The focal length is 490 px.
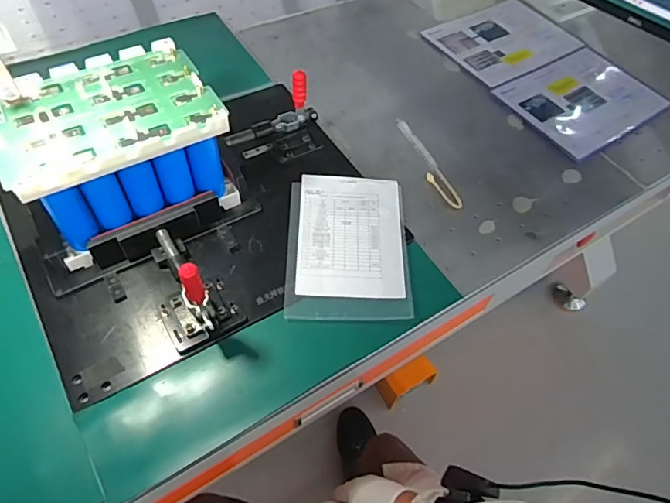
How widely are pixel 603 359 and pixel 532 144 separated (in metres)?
1.34

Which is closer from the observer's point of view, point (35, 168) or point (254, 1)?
point (35, 168)

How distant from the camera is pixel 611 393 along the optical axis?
1885mm

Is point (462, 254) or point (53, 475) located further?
point (462, 254)

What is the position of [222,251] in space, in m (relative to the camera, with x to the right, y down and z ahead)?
(-0.152, -0.001, 0.671)

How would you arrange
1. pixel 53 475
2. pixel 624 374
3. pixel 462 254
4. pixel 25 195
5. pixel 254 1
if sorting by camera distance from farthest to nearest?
pixel 624 374 → pixel 254 1 → pixel 462 254 → pixel 53 475 → pixel 25 195

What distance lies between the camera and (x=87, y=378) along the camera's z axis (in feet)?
1.85

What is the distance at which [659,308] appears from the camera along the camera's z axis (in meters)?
1.62

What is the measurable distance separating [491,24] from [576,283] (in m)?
0.83

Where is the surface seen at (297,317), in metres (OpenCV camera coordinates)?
(-0.047, 0.084, 0.626)

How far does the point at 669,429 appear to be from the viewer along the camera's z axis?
1.84 meters

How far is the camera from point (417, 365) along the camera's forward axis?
1.29m

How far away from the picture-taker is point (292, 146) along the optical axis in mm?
780

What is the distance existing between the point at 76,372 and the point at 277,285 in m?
0.25

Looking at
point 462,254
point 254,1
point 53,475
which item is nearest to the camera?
point 53,475

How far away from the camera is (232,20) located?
3.252 feet

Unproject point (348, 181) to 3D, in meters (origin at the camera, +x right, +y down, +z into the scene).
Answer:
(0.022, -0.107, 0.753)

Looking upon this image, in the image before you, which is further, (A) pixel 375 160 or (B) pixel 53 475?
(A) pixel 375 160

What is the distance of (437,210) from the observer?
0.74m

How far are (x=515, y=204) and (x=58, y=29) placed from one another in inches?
34.99

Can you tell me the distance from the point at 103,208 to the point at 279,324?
0.842 ft

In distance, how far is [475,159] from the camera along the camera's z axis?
81.1cm

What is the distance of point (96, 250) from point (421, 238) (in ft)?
1.41
